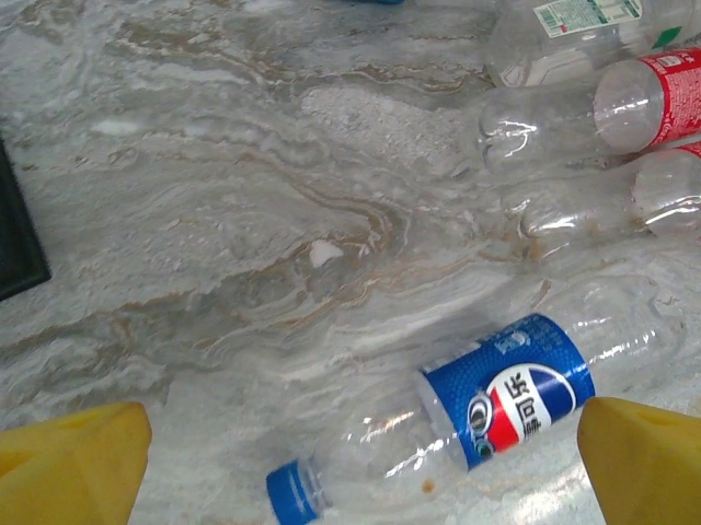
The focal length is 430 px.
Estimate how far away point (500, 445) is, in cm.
21.0
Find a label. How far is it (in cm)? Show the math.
Location: (524, 377)
Edges: (488, 337), (535, 432)
Size in pixels = √((535 − 488)² + (432 − 337)²) = 106 px
Real size ≈ 5.2 cm
Depth = focal length × real size / size in pixels = 430 × 5.2 / 106 = 21.1 cm
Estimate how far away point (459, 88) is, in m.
0.33
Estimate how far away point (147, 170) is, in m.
0.30
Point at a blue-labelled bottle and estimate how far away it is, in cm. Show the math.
Location: (422, 429)
Edges: (447, 358), (498, 452)
Size in pixels = √((498 − 447)² + (452 − 358)²) = 107 px
Real size ≈ 5.1 cm
Depth = focal length × real size / size in pixels = 430 × 5.1 / 107 = 20.5 cm
